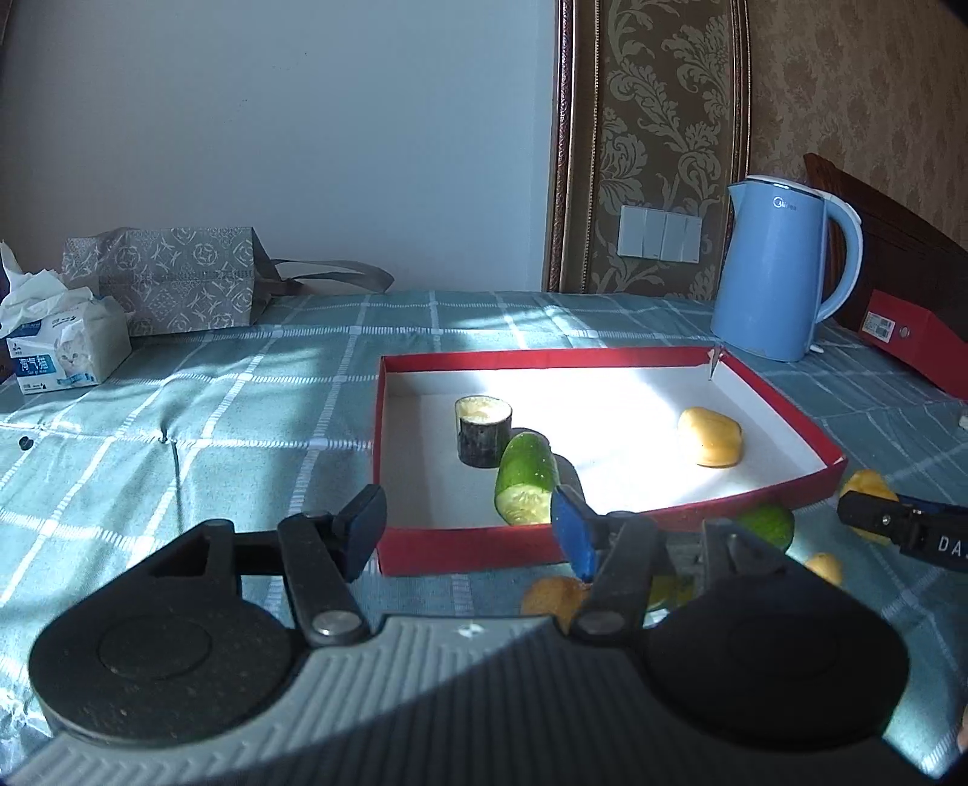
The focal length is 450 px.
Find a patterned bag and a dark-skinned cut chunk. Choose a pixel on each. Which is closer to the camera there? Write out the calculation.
Patterned bag: pixel (176, 279), depth ≈ 44.5 cm
Dark-skinned cut chunk: pixel (483, 439), depth ≈ 26.7 cm
Depths: 26.7 < 44.5
Answer: dark-skinned cut chunk
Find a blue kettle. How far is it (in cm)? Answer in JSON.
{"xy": [775, 266], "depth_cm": 46.2}
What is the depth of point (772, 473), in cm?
27.5
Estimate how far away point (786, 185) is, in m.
0.418
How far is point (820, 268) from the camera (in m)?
0.451
